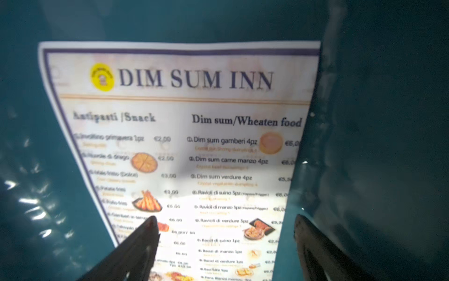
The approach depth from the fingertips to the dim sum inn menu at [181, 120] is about 24 mm.
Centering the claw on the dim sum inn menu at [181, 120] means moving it 27 mm left and 55 mm up.
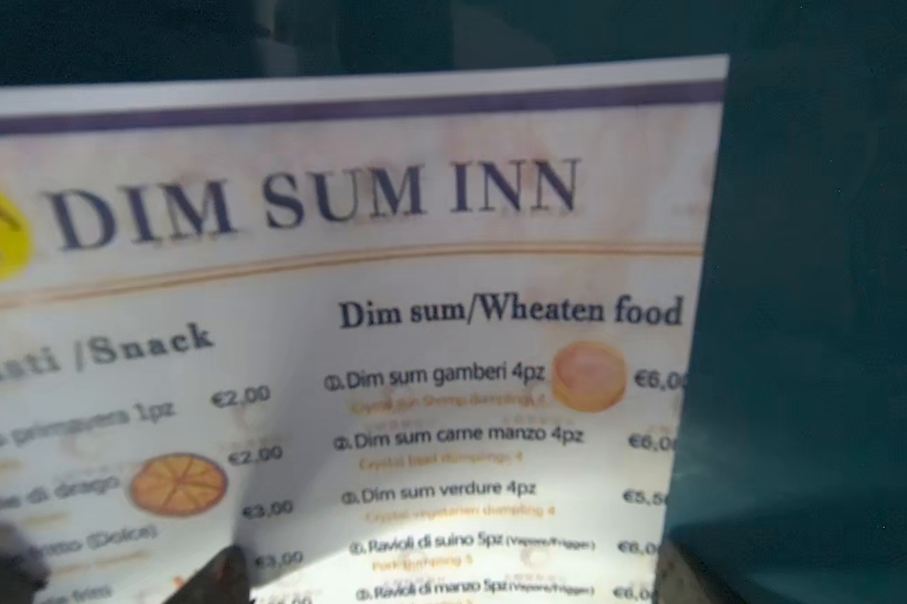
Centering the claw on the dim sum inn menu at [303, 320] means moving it 25 mm left and 53 mm up.
